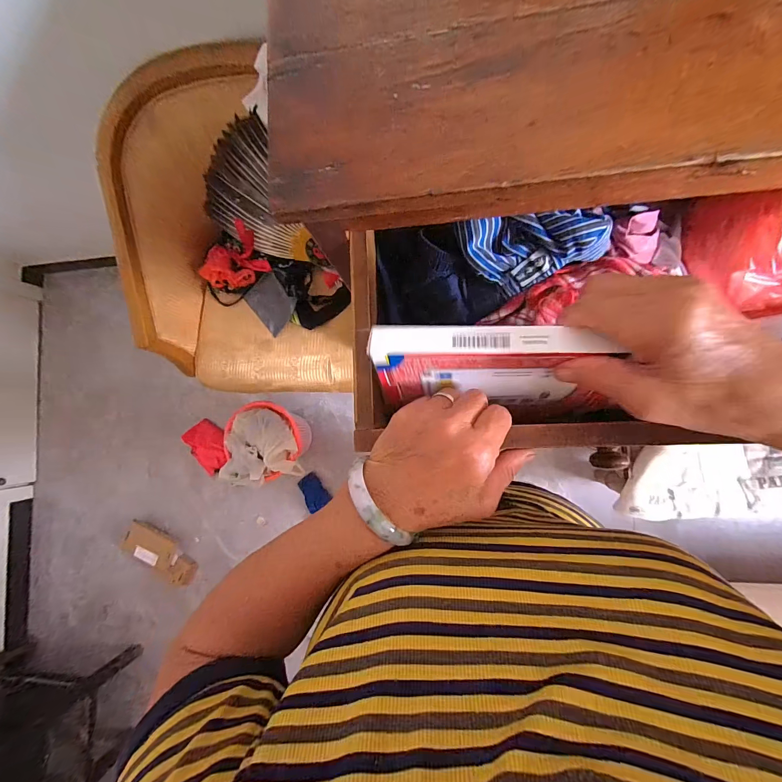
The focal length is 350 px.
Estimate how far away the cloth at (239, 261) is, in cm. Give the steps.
Endpoints: (253, 233), (205, 282)
Real span ≈ 18.2 cm
Apparent span = √((253 − 205)² + (282 − 233)²) = 69 px
Distance from the camera = focal length × real span ÷ apparent span = 350 × 18.2 ÷ 69 = 92.3 cm
